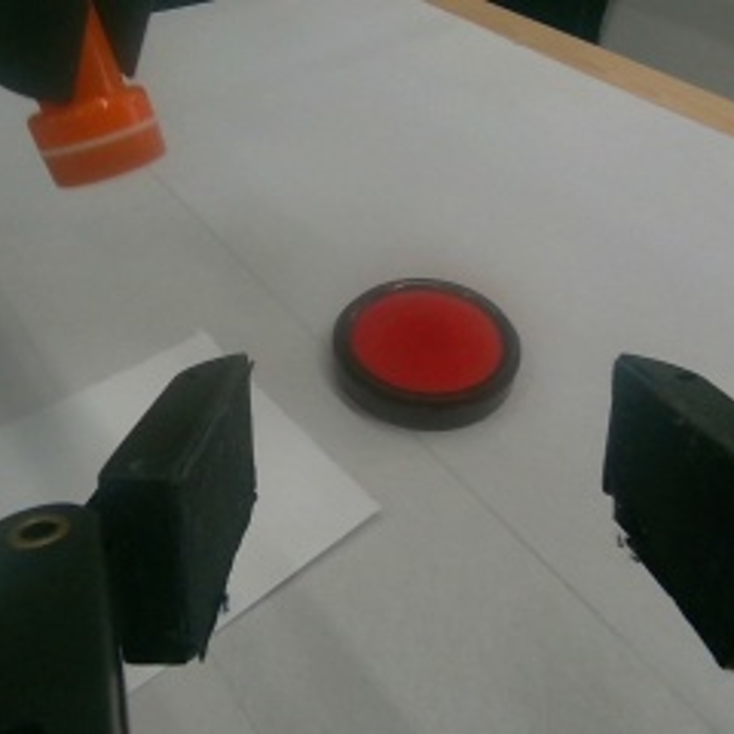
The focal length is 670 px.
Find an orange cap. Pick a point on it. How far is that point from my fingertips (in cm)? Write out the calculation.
Where the fingertips would meet: at (424, 405), depth ≈ 11.2 cm
Orange cap: at (96, 133), depth ≈ 13.2 cm
Ahead = object depth − fingertip depth = 13.2 − 11.2 = 2.0 cm
Right of the fingertips ≈ -6.4 cm
Down from the fingertips ≈ -5.3 cm
Total distance = √(ahead² + right² + down²) = √(2.0² + (-6.4)² + (-5.3)²) = 8.5 cm
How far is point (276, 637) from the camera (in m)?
0.178
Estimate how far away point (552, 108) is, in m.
0.407
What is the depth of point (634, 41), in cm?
161.5
